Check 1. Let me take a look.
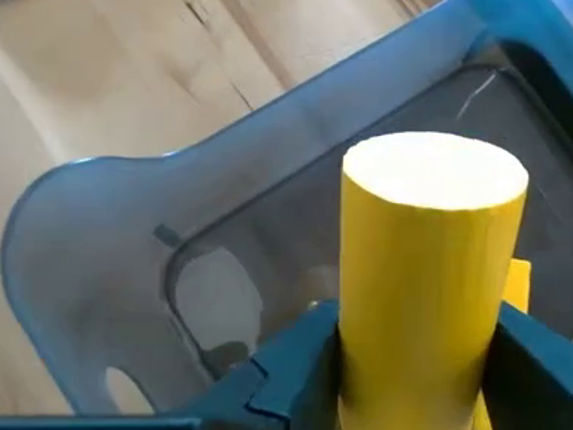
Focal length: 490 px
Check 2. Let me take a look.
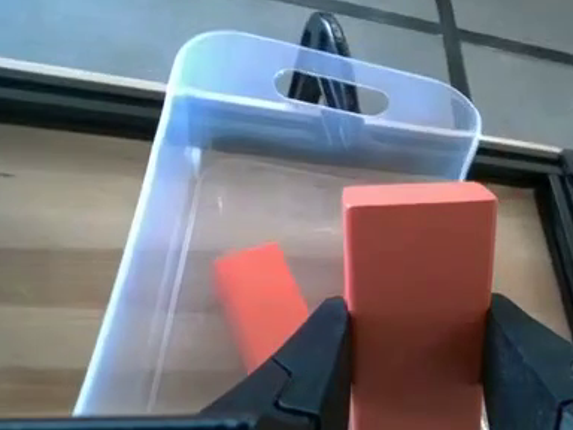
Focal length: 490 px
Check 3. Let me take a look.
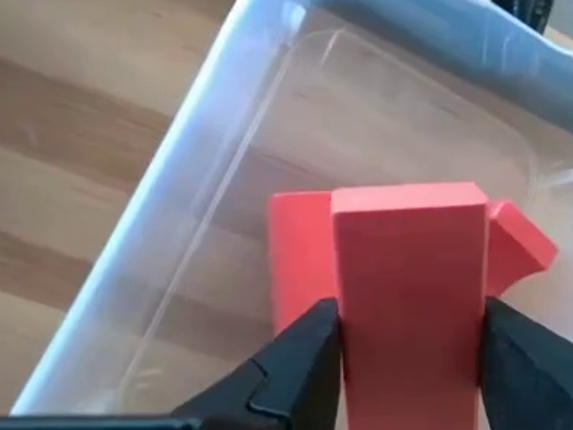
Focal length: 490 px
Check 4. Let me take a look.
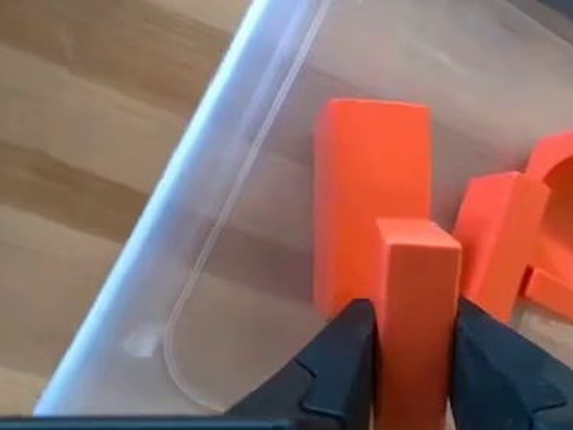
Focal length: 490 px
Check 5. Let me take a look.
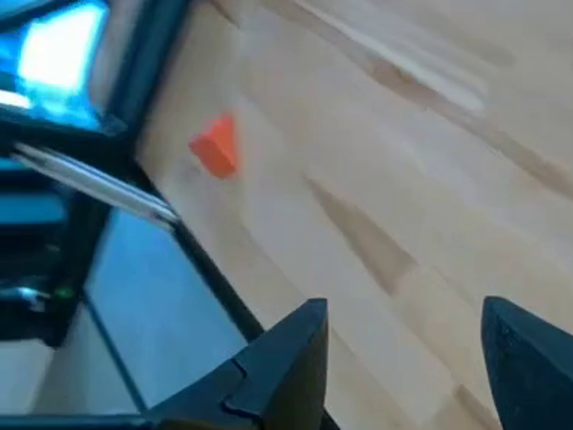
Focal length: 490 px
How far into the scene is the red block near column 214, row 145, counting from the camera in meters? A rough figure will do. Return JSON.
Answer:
{"estimate_m": 0.43}
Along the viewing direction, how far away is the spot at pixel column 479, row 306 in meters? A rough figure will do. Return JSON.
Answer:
{"estimate_m": 0.27}
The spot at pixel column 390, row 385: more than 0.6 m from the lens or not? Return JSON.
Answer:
{"estimate": false}
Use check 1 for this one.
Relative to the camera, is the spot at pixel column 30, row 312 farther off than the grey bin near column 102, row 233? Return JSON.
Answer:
{"estimate": false}
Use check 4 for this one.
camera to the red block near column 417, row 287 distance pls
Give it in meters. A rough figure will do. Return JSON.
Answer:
{"estimate_m": 0.08}
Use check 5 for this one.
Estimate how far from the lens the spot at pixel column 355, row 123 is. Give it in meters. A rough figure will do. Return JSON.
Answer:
{"estimate_m": 0.35}
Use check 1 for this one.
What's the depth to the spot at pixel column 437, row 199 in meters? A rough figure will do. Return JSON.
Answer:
{"estimate_m": 0.07}
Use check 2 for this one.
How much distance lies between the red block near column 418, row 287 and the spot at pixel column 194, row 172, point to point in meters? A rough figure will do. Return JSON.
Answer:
{"estimate_m": 0.20}
